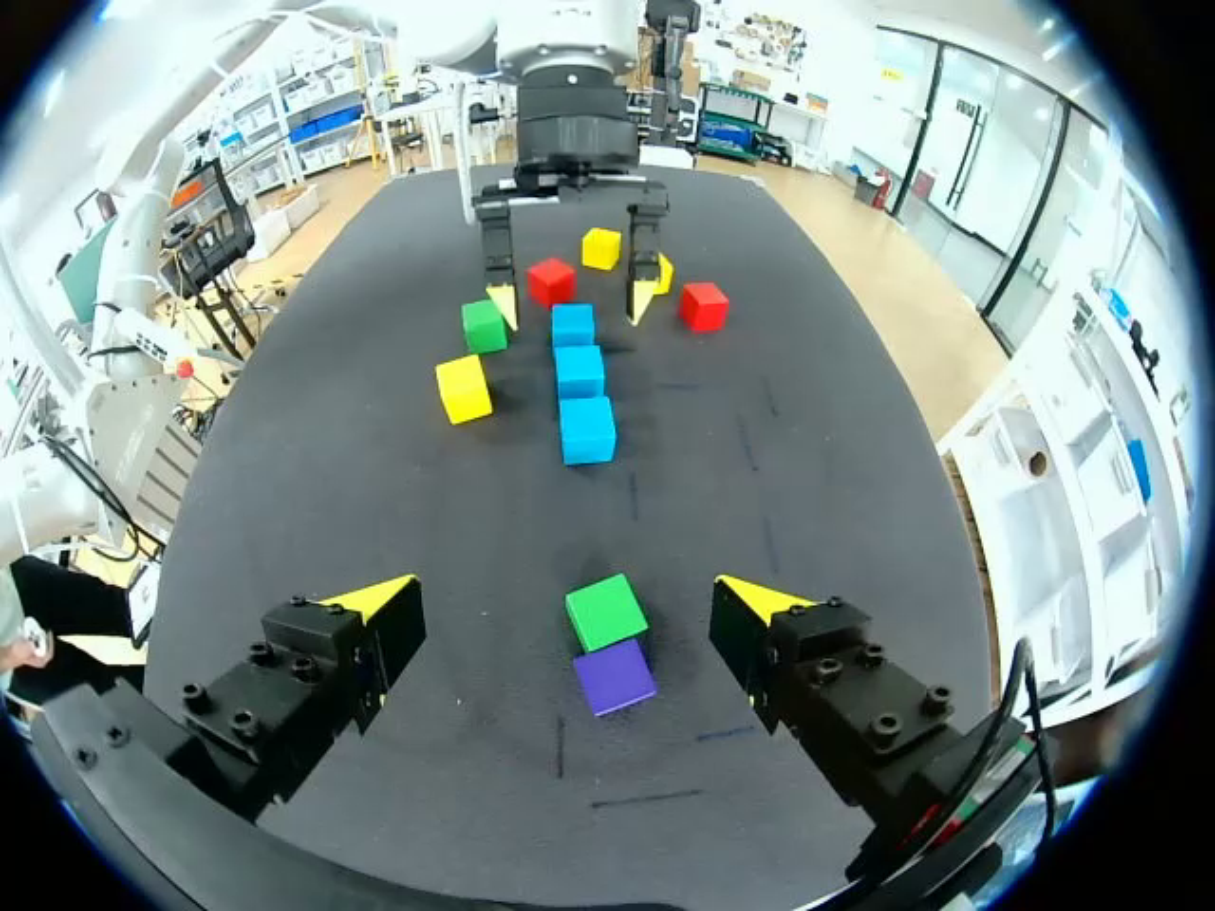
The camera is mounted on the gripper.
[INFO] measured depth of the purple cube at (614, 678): 6 inches
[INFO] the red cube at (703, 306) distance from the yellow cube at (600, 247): 5 inches
